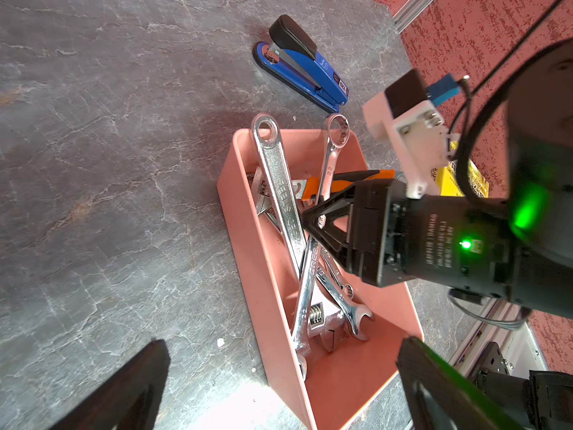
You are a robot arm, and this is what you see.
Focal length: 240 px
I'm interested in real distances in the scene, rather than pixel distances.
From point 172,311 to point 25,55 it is 9.5 in.
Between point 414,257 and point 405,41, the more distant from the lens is point 405,41.
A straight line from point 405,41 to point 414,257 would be 30.2 in long.
